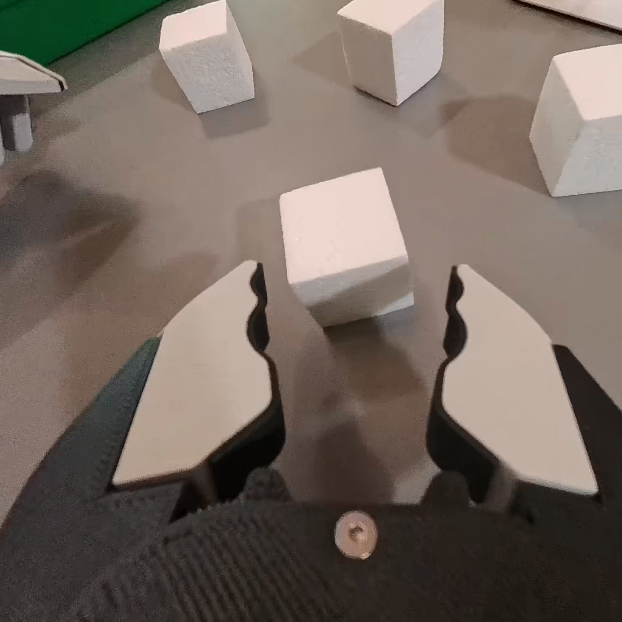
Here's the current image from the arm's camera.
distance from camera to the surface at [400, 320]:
0.18 m
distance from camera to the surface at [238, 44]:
0.26 m
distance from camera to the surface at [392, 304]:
0.17 m
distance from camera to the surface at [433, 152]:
0.21 m
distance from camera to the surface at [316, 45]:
0.29 m
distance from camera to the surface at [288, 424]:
0.17 m
